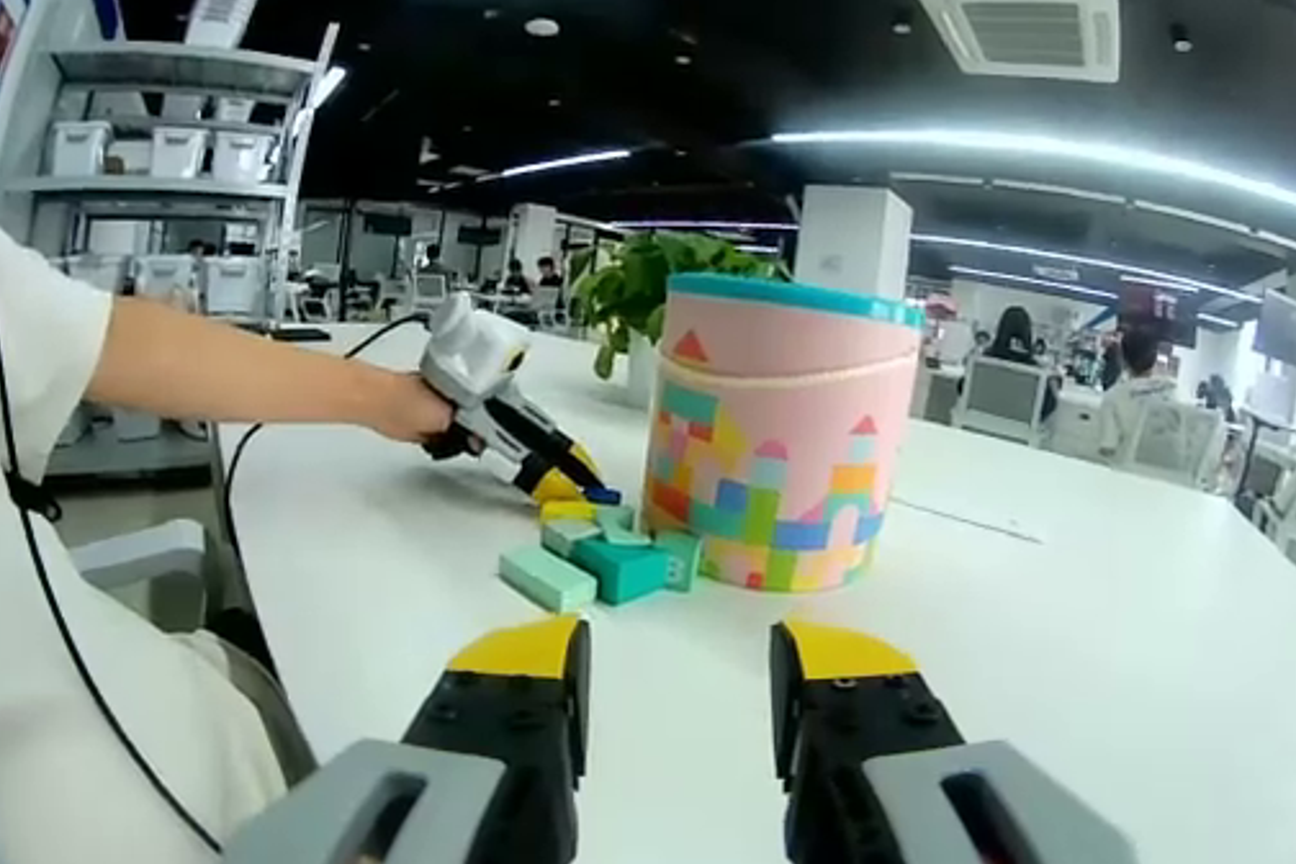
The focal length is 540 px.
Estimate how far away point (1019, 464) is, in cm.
78.7
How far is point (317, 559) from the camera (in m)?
0.286
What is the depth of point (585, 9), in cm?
272.2
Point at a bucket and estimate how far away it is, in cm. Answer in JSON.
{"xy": [785, 381], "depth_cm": 32.2}
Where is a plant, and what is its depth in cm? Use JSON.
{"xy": [621, 294], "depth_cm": 80.4}
